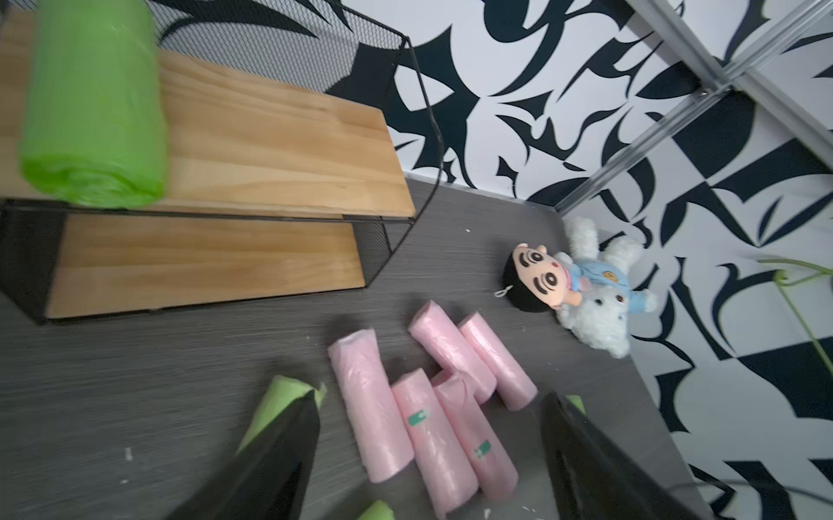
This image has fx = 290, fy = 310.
**Question:** Sweeping a sheet leftward across the whole view, which ends up covered first: the green roll at (93, 143) or the labelled pink roll at (386, 450)?
**Answer:** the labelled pink roll

**Question:** Swiping on a touchscreen showing this image from the labelled pink roll at (386, 450) straight over to the green roll at (93, 143), would the swipe go right or left?
**Answer:** left

